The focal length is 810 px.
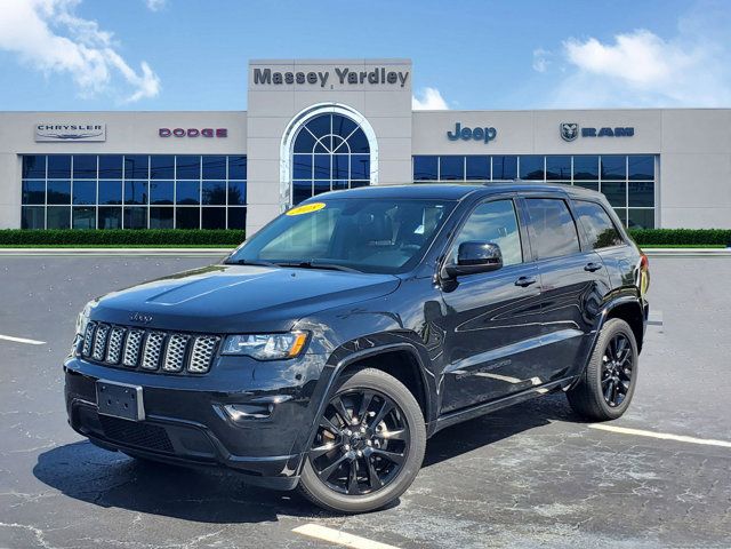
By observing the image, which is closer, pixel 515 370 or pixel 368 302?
pixel 368 302

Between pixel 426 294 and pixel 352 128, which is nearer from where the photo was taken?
pixel 426 294

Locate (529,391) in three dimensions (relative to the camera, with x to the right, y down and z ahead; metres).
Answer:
(1.10, 0.79, 5.43)

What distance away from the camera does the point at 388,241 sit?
5.03 m

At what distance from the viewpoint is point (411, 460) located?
14.3 feet

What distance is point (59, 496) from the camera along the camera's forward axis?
4.53m

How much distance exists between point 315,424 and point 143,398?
2.79ft

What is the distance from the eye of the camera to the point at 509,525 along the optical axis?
4105 millimetres

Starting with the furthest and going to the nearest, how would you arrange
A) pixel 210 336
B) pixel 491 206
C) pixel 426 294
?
pixel 491 206
pixel 426 294
pixel 210 336

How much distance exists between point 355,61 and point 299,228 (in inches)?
1429

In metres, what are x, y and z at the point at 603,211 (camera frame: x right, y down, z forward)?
(2.02, -0.54, 6.85)

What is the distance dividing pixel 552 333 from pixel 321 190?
35940mm

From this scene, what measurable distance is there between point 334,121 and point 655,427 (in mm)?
36006

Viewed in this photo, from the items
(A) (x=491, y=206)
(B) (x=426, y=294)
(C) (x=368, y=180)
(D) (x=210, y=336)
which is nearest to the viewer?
(D) (x=210, y=336)

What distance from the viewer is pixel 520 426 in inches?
250

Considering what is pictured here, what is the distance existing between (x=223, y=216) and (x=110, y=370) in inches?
1561

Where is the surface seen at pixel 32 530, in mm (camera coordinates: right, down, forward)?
(-1657, 1271, 4020)

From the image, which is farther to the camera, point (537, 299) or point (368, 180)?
point (368, 180)

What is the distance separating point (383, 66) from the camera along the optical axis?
133ft

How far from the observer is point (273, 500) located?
4.47m

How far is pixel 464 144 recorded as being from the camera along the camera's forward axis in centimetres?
4212

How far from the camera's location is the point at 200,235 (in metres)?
40.9

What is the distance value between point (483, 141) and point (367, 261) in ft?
126
